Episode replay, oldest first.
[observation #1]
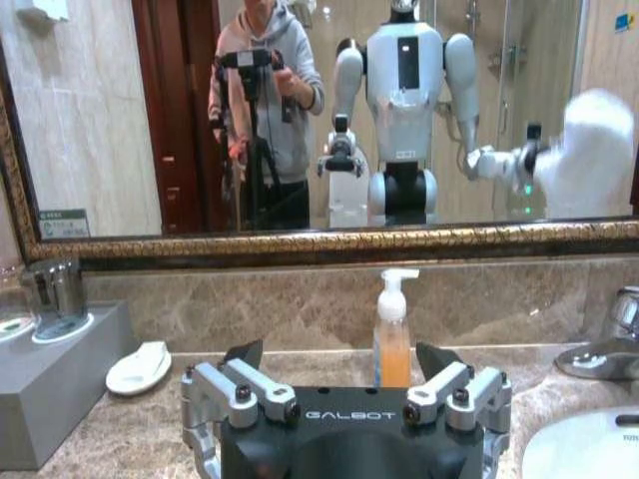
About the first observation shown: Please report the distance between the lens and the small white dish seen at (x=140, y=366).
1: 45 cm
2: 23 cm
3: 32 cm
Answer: 1
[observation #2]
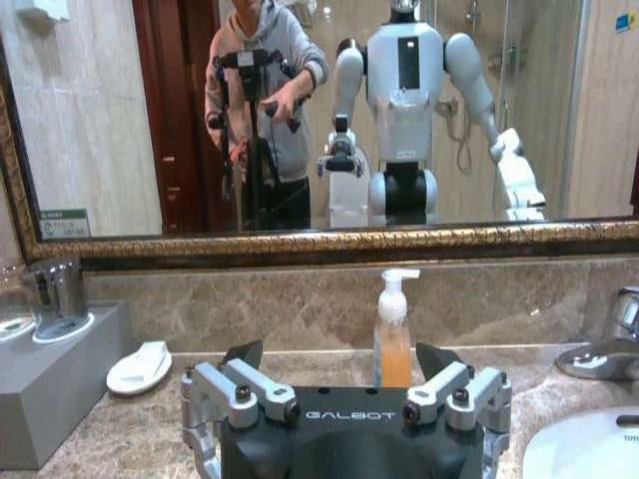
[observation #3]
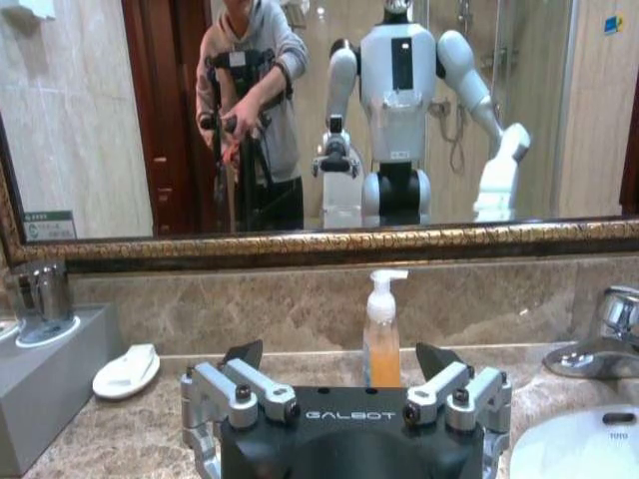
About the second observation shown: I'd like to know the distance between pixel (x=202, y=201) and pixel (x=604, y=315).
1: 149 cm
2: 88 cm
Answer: 1
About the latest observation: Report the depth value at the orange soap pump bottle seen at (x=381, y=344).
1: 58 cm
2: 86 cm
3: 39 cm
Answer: 3
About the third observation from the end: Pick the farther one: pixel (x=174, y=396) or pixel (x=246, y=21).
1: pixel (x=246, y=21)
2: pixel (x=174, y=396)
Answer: 1
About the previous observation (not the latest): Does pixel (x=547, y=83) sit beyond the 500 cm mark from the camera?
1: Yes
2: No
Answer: 2
